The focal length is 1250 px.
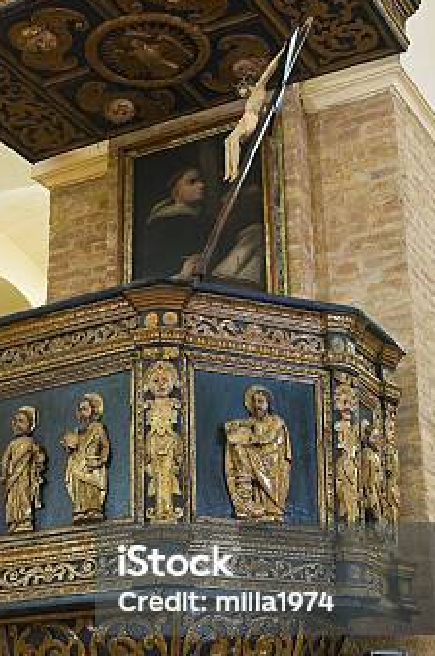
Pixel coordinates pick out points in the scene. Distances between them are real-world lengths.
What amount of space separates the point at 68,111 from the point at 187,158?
0.62 m

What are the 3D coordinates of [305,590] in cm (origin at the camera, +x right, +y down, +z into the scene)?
(30, 90, 428)

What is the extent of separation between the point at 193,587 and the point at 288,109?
2.70m

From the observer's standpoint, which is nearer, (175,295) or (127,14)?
(175,295)

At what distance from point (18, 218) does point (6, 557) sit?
798 cm

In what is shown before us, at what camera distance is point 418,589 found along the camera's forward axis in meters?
5.13

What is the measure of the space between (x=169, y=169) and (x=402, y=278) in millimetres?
1358

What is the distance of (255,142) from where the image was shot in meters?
5.55

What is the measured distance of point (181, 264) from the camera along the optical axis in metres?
6.02

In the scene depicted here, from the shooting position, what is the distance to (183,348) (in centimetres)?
446

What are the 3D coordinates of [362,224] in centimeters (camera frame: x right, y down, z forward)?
(66, -47, 578)

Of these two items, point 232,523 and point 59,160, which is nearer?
point 232,523

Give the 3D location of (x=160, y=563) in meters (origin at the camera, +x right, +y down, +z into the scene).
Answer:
(-0.19, 0.78, 4.11)

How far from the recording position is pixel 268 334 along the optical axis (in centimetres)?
463

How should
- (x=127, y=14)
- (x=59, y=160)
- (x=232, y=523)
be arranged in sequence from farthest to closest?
(x=59, y=160) → (x=127, y=14) → (x=232, y=523)

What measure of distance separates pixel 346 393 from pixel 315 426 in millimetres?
183

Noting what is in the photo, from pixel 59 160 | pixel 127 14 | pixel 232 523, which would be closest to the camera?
pixel 232 523

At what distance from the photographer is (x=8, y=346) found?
15.8 ft

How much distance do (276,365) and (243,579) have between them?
32.5 inches

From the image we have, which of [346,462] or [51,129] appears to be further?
[51,129]

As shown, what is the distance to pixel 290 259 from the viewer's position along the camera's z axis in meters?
5.70

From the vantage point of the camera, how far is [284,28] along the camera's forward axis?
5.51 meters

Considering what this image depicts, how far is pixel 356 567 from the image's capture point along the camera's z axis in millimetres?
4380
